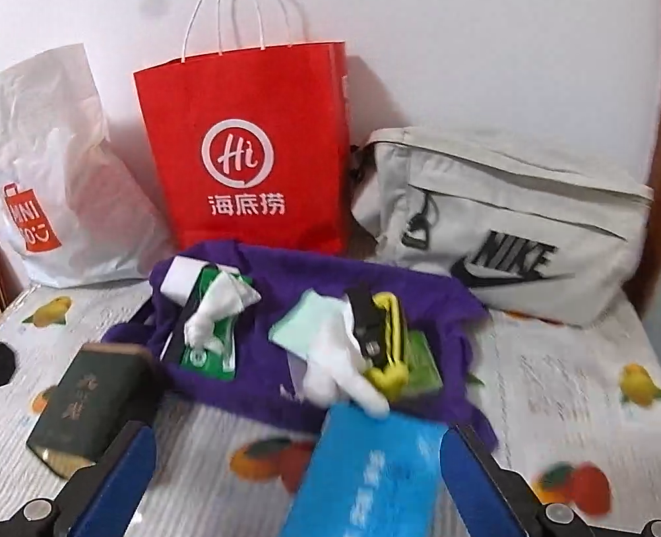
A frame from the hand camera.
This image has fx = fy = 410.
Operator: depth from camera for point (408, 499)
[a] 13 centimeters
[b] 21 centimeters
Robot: [b]
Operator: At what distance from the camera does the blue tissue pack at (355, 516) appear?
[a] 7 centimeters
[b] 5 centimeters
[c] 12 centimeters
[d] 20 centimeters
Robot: [d]
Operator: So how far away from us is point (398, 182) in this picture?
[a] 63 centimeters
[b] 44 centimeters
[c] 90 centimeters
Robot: [b]
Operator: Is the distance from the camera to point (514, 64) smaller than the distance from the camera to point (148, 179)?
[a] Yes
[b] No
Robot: [a]
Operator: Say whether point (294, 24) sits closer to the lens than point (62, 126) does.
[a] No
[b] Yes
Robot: [a]
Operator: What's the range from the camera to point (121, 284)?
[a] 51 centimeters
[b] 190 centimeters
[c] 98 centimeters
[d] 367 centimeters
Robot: [a]
